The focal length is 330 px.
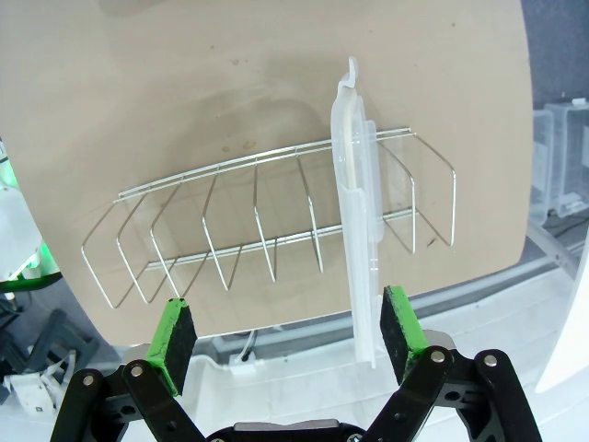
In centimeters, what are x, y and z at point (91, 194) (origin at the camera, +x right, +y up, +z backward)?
(-22.8, 3.6, -31.8)

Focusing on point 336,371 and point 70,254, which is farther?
point 336,371

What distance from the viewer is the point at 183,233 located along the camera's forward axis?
344mm

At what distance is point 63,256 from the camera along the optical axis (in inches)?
13.85

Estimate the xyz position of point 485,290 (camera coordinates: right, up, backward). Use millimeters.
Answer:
(989, -335, -1559)

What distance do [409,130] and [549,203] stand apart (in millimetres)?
1463

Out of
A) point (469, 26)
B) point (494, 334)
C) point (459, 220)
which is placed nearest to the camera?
point (469, 26)

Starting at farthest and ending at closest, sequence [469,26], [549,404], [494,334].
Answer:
[494,334]
[549,404]
[469,26]

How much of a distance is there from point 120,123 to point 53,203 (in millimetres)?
139

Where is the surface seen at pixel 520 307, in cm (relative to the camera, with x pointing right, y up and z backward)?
(115.3, -41.5, -143.7)

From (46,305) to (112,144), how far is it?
195.1 centimetres

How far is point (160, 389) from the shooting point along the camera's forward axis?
0.269 ft

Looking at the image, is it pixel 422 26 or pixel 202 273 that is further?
pixel 202 273

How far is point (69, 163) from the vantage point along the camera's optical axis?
30.1cm

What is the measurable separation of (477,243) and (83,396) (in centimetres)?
40.2

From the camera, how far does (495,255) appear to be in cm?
37.2

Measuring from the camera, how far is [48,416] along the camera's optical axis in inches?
50.40

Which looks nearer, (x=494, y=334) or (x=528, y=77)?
(x=528, y=77)

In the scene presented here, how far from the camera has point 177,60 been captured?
0.873ft

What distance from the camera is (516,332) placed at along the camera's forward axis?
1.326 m

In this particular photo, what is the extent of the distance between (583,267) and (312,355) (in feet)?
4.617

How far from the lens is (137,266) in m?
0.362

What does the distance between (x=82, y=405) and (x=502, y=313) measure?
180.9cm
